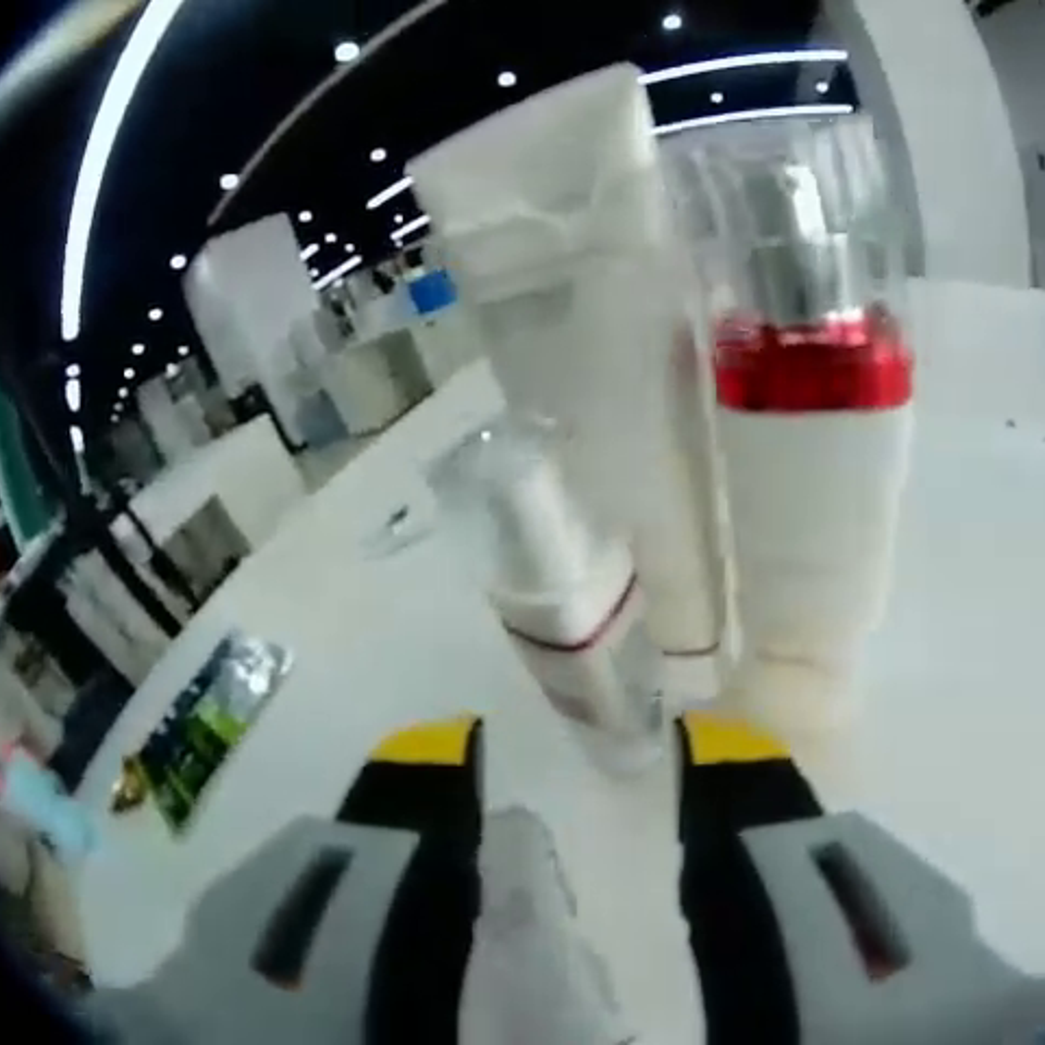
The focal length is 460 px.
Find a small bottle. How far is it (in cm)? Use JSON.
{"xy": [564, 586], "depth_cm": 8.8}
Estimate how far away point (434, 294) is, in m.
2.502
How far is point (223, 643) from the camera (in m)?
0.281
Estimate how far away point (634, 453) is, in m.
0.098
